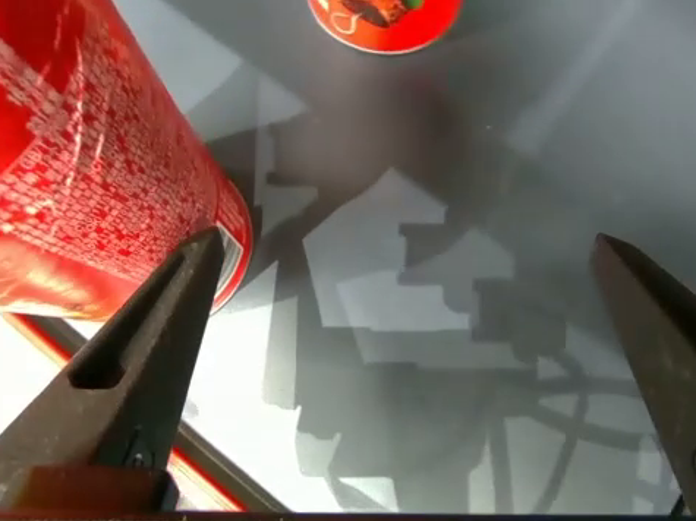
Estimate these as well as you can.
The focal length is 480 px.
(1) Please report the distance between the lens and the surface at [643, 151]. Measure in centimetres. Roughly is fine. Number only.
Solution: 21
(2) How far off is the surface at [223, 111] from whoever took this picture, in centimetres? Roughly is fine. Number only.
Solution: 22
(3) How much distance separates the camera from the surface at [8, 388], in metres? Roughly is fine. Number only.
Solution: 0.19
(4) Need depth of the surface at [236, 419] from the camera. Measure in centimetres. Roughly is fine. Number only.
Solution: 18
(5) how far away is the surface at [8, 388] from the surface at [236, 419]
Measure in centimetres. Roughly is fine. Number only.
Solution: 9
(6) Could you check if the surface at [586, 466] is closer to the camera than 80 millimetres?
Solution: no
